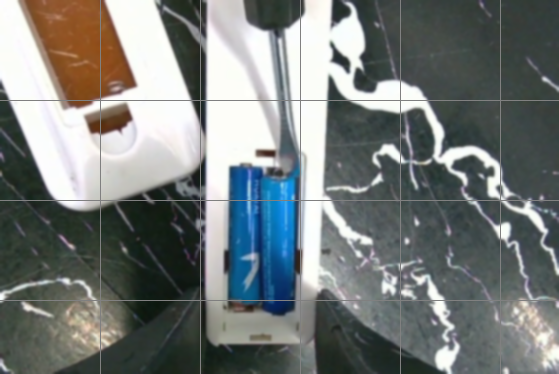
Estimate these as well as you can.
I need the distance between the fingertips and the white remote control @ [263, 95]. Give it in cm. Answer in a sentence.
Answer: It's 6.7 cm.
